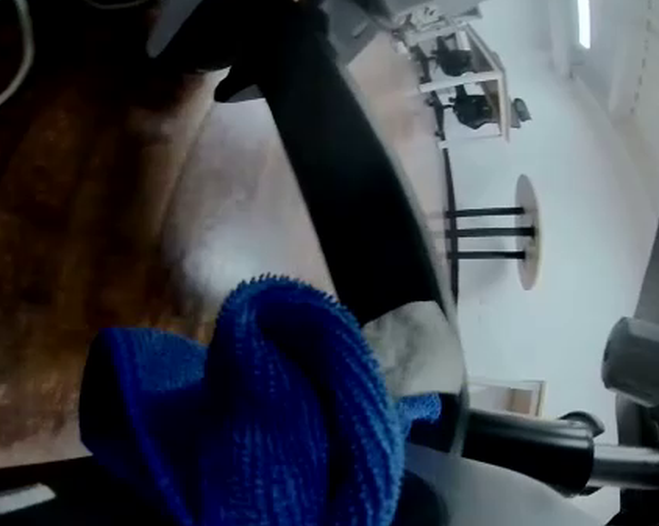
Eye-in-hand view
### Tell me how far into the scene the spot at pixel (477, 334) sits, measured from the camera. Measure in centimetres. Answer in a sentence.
The spot at pixel (477, 334) sits about 208.5 cm away.

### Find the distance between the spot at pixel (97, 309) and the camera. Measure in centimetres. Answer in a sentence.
It's 9.3 cm away.

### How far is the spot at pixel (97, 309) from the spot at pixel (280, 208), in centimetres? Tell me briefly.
Just about 18.4 cm.

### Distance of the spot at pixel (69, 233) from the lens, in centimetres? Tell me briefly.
Estimated at 8.4 cm.

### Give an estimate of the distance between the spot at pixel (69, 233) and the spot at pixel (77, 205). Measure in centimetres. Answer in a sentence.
I'd say 1.7 cm.

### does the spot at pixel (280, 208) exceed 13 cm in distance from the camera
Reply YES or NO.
YES

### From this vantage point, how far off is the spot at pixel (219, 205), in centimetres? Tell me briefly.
Depth: 17.6 cm.

